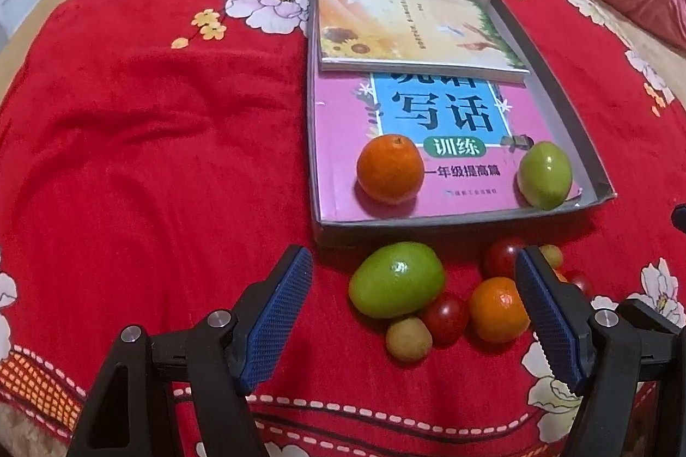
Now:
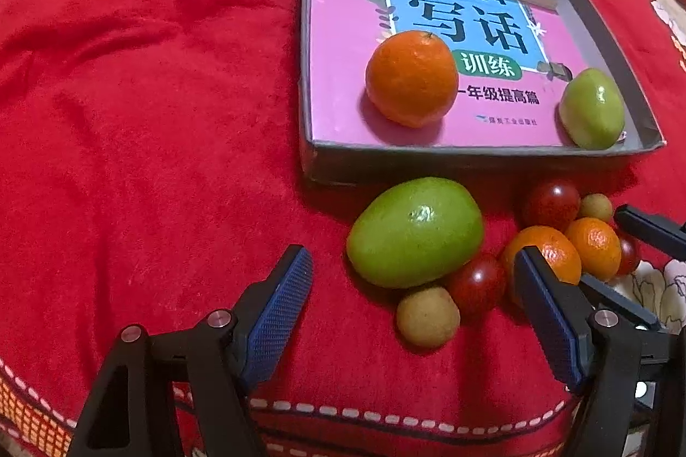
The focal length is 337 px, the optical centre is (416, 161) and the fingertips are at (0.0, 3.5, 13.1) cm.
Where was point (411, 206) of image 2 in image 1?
[391, 262]
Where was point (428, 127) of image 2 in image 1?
[404, 203]
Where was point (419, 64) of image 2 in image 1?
[392, 162]
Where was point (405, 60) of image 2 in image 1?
[382, 160]
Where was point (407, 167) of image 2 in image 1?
[389, 234]
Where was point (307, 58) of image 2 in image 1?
[313, 155]
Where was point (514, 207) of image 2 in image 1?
[478, 259]
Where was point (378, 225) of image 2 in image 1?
[369, 275]
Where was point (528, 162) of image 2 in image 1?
[487, 225]
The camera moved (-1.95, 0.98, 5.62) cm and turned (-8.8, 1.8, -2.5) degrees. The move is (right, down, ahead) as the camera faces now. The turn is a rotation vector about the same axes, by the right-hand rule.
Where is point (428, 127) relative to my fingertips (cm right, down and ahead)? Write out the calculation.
Match in image 1: (404, 203)
Lens distortion: small
With the camera's turn undone = (404, 203) rotated by (8.8, -1.8, 2.5) degrees = (393, 150)
Disparity in x = 393 − 428 = -35 px
Pixels from centre = 393 − 416 = -23 px
Depth = (focal length × move right − pixels from centre × move ahead) ÷ disparity = (337 × (-1.95) − (-23) × 5.62) ÷ (-35) = (-657.15 − (-129.26)) ÷ (-35) = -527.89 ÷ (-35) = 15.1 cm
Right of the camera = (x − centre x) × depth ÷ focal length = (428 − 416) × 15.1 ÷ 337 = 0.5 cm
Down from the camera = (y − centre y) × depth ÷ focal length = (127 − 161) × 15.1 ÷ 337 = -1.5 cm
Offset = (right, down, depth) − fingertips = (0.5, -1.5, 15.1) − (0.0, 3.5, 13.1) = (0.5, -5.0, 2.0) cm
Between the fingers? no
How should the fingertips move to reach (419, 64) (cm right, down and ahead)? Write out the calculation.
Match in image 1: (392, 162)
Lens distortion: too large to triangulate
Depth ≈ 12.9 cm
Right of the camera = (x − centre x) × depth ÷ focal length = (419 − 416) × 12.9 ÷ 337 = 0.1 cm
Down from the camera = (y − centre y) × depth ÷ focal length = (64 − 161) × 12.9 ÷ 337 = -3.7 cm
Offset = (right, down, depth) − fingertips = (0.1, -3.7, 12.9) − (0.0, 3.5, 13.1) = (0.1, -7.2, -0.2) cm
Between the fingers? no
